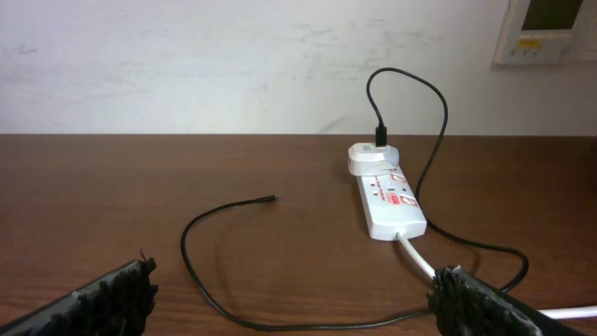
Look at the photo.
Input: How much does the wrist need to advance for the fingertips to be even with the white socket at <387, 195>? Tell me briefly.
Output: Looks like 10.3 inches.
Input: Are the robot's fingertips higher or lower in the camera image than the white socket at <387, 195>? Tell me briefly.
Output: The robot's fingertips are lower in the camera image.
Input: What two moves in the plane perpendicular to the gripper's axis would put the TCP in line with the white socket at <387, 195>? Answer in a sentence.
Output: It's 4.5 inches right and 4.7 inches down in the gripper's frame.
